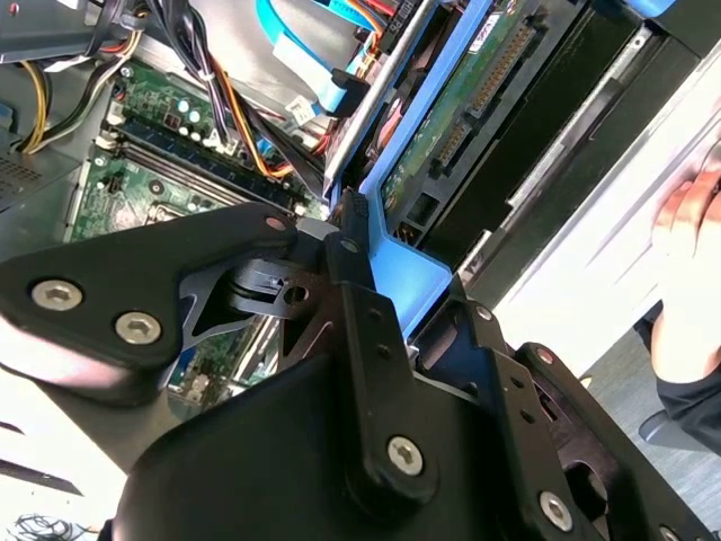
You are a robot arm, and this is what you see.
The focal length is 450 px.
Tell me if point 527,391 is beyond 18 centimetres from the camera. Nope
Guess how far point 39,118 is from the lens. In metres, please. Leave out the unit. 0.296
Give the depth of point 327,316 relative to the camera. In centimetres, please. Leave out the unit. 9.4
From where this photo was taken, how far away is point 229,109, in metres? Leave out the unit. 0.271
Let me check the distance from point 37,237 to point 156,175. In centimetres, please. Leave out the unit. 9.8
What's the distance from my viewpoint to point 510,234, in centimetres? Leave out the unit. 20.7
